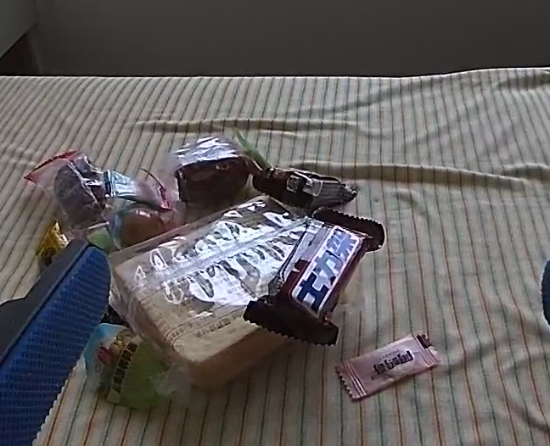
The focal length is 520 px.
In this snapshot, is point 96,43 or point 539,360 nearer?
point 539,360

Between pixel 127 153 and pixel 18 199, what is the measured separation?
0.093 metres

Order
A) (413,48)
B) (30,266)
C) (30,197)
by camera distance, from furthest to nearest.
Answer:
1. (413,48)
2. (30,197)
3. (30,266)

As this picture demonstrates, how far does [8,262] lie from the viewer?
31.1cm

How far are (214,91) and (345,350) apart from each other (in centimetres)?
26.9

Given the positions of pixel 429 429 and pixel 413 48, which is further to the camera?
pixel 413 48

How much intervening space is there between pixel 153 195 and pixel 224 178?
0.051 metres

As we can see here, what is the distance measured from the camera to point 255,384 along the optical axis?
0.255 meters

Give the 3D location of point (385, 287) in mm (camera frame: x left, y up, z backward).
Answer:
(-62, -38, -295)

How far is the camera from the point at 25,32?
2.809 feet

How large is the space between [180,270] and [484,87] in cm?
31.9

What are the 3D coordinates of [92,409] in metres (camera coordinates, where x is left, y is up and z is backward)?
(0.092, -0.099, -0.244)

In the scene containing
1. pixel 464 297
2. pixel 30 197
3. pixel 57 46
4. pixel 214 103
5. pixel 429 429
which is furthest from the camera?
pixel 57 46

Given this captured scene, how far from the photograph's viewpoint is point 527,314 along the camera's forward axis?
26.8cm

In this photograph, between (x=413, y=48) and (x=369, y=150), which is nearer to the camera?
(x=369, y=150)

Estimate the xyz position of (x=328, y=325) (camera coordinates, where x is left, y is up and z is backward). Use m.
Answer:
(-0.022, -0.045, -0.223)

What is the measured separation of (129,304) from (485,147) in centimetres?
28.1

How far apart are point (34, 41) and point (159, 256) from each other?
82.6 centimetres

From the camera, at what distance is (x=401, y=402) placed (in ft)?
0.799

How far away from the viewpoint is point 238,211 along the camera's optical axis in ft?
0.978

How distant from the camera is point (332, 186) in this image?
1.022ft

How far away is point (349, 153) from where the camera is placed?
1.248 ft

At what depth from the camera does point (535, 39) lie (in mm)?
804
